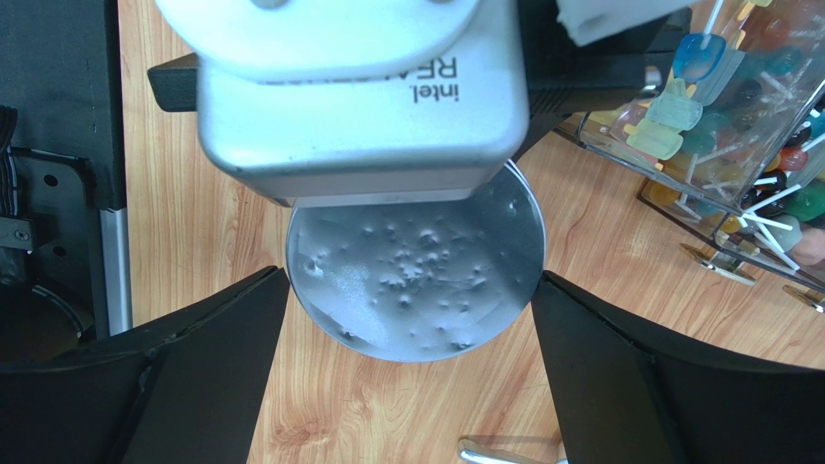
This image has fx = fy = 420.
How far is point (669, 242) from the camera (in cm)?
25.4
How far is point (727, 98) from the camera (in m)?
0.204
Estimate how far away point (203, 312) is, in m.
0.100
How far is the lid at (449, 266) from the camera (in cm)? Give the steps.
True size ≈ 8.1 cm
Edges: (299, 300), (545, 245)
Size in pixels = √((545 - 299)² + (300 - 245)²) = 252 px
Distance = focal length × true size / size in pixels = 420 × 8.1 / 252 = 13.5 cm
